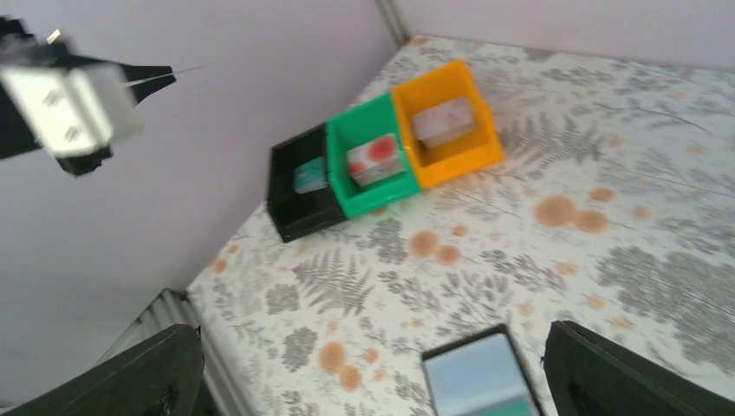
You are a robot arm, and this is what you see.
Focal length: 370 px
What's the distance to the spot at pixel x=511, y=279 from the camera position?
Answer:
About 43.9 cm from the camera.
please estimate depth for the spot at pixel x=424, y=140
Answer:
Close to 57.5 cm.
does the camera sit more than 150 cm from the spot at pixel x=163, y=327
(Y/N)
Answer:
N
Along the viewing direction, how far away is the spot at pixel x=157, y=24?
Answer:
Approximately 54.5 cm.
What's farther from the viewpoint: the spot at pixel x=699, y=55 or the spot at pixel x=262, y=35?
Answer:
The spot at pixel x=262, y=35 is the farther one.
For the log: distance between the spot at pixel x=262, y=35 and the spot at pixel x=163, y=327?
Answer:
I'd say 55.2 cm.
